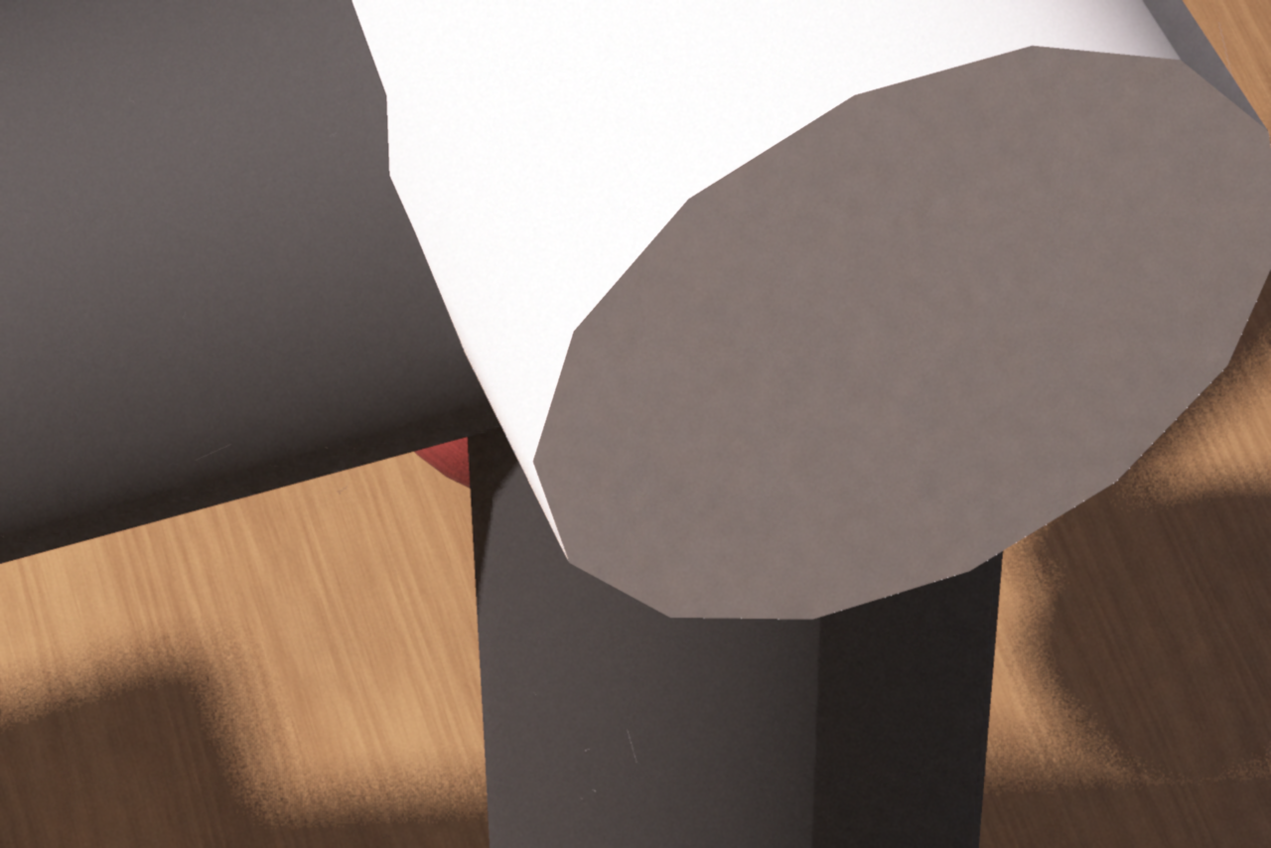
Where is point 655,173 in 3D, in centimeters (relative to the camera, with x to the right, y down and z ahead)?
(0.2, -2.7, 52.9)

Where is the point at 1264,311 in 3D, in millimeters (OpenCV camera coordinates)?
(155, -28, 1196)

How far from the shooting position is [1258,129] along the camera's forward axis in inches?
21.81

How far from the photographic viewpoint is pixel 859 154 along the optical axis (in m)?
0.530

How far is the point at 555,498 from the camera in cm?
55.5

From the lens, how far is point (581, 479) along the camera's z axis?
55.4cm

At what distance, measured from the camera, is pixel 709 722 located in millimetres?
637

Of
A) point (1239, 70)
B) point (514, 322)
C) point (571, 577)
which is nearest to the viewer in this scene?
point (514, 322)

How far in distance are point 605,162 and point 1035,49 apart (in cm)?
4.9

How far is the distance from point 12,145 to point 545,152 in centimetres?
9.3

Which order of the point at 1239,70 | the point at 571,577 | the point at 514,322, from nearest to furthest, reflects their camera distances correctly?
the point at 514,322, the point at 571,577, the point at 1239,70

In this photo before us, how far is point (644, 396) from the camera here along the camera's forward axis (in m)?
0.547

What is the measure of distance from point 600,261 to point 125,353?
0.302 feet

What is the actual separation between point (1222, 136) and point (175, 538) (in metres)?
0.622

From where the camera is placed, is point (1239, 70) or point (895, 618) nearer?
point (895, 618)

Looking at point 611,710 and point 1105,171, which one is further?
point 611,710

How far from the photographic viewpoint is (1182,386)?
58.6cm

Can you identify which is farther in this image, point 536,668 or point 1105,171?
point 536,668

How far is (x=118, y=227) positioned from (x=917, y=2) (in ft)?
0.382

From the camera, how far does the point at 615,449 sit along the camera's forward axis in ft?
1.811

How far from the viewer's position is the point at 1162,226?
0.561m

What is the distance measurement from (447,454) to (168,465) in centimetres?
25.5

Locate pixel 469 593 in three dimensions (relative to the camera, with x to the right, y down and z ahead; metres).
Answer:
(-0.039, 0.040, 1.137)
